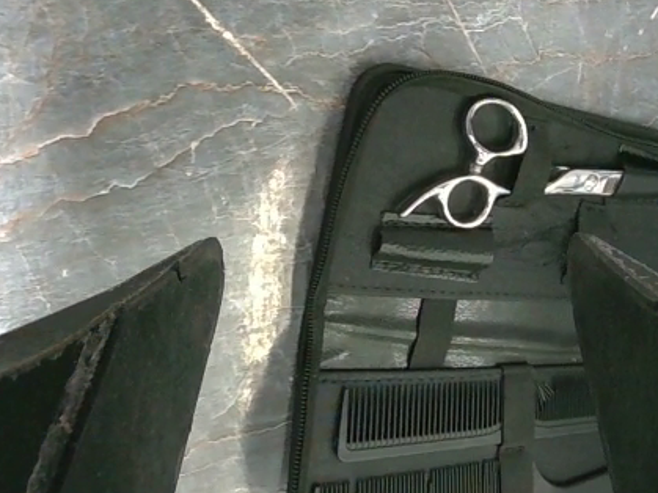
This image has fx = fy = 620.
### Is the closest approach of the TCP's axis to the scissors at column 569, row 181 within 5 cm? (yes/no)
No.

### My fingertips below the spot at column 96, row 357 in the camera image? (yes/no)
No.

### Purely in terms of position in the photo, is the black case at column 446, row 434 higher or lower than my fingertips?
Lower.

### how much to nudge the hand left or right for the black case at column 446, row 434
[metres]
0.021 m to the right.

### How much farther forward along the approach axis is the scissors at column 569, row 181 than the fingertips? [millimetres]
96 mm.

